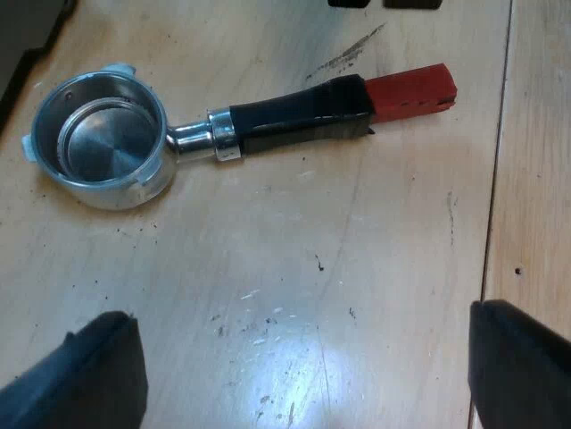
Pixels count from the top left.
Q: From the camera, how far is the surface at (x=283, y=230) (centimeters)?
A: Maybe 27.4 centimeters.
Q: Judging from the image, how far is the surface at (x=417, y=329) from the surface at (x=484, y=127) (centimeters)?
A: Straight line: 12.5 centimeters.
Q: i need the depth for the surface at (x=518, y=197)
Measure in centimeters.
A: Depth: 29.2 centimeters.
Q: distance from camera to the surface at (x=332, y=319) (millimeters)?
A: Estimated at 259 millimeters.
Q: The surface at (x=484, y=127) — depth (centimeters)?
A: It's about 30.7 centimeters away.
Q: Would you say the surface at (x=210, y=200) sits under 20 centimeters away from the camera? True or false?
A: false
